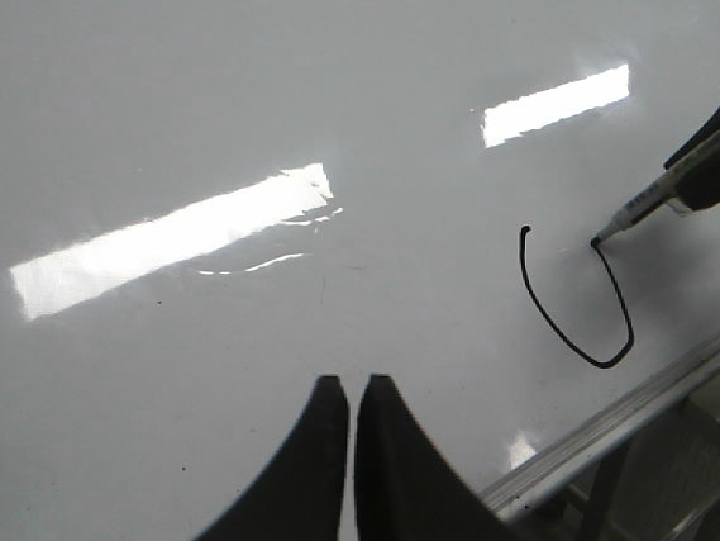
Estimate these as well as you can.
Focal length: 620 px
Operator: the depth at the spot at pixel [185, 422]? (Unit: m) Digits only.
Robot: 0.273
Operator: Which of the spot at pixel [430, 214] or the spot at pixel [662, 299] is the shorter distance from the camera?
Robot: spot at pixel [430, 214]
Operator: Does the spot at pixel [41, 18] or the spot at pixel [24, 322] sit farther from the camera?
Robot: spot at pixel [41, 18]
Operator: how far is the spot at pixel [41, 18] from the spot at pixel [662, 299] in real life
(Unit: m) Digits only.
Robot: 0.411
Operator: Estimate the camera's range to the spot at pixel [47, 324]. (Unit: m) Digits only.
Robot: 0.264
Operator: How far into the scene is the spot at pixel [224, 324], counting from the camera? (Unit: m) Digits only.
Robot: 0.294
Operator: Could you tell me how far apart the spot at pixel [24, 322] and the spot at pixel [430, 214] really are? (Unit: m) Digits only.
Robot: 0.218
